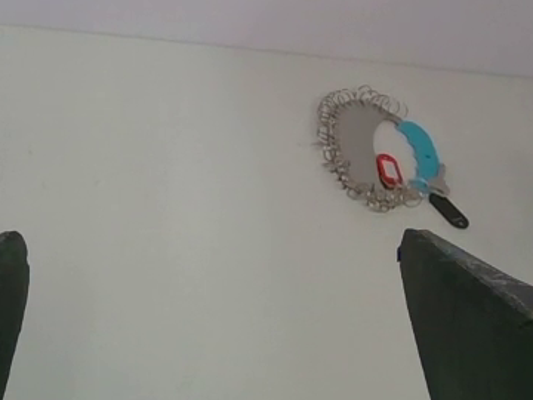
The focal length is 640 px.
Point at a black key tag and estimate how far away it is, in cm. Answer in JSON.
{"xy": [450, 212], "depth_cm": 63.0}
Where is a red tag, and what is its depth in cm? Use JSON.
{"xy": [390, 171], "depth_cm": 66.2}
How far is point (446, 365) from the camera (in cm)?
12.2
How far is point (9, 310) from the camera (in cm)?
13.6
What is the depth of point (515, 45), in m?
0.827
